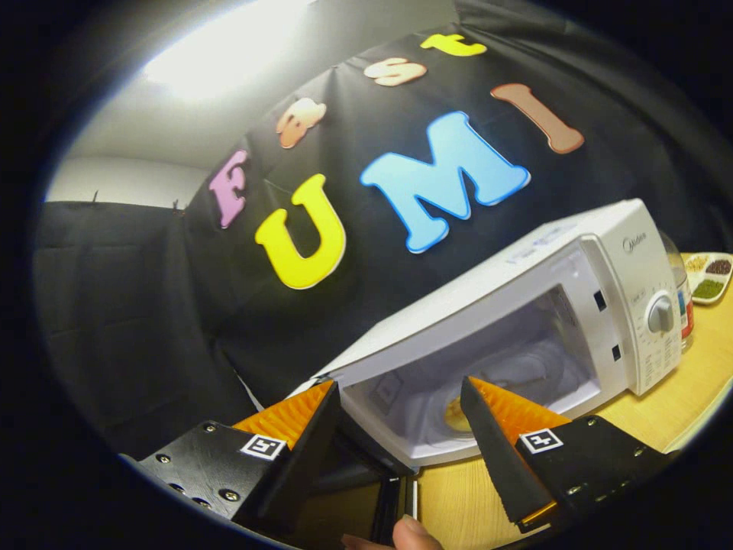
Need depth of the spot at (269, 325) from the camera.
a. 74.2 centimeters
b. 131.6 centimeters
a
The white microwave at (576, 305) further away than the spot at (196, 328)?
a. Yes
b. No
b
what is distance of the spot at (554, 189) to the camera
a. 71.8 centimeters
b. 41.5 centimeters
b
Tell me how far into the scene the spot at (465, 456) sits, measured from the camera.
a. 20.4 centimeters
b. 10.1 centimeters
a
Please report the distance between the lens and the spot at (467, 467).
a. 9.5 centimeters
b. 20.9 centimeters
c. 4.4 centimeters
b
